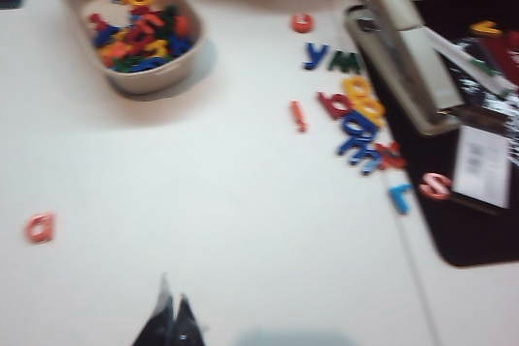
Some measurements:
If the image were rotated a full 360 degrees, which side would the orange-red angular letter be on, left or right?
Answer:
left
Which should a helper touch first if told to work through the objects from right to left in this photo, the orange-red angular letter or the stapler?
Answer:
the stapler
